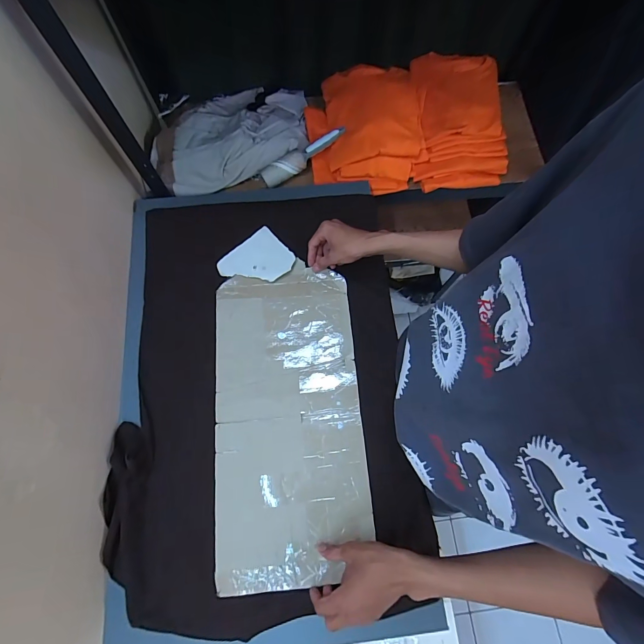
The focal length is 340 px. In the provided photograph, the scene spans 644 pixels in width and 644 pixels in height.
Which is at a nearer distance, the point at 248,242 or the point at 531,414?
the point at 531,414

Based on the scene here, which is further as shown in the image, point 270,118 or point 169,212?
point 270,118

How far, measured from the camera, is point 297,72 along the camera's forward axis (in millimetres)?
798

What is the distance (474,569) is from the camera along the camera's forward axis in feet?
1.358

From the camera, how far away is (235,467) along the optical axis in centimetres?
57.2

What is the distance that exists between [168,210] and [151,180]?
6.5 centimetres

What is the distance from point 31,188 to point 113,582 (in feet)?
2.144

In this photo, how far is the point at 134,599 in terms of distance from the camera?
1.661 feet

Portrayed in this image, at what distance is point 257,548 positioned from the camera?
1.767 ft

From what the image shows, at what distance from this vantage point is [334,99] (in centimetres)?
83.1

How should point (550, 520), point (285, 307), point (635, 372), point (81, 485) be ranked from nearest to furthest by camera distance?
point (635, 372) → point (550, 520) → point (81, 485) → point (285, 307)

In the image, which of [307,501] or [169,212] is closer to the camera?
[307,501]

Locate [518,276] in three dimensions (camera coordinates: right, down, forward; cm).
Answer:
(18.0, -4.2, 31.2)

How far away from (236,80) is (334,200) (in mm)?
412

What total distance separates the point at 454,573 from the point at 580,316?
1.163 feet

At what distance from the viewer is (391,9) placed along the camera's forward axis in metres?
0.578

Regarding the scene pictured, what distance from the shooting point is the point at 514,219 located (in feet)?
1.220

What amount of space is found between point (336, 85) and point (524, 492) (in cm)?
91.0

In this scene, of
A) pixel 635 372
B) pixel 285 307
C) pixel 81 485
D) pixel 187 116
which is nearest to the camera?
pixel 635 372

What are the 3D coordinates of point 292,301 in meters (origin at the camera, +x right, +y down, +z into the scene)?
(-0.057, -0.041, 0.667)

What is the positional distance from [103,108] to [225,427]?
553 millimetres

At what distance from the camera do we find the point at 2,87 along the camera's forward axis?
477mm

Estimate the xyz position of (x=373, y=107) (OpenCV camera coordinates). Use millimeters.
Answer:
(115, -483, 768)
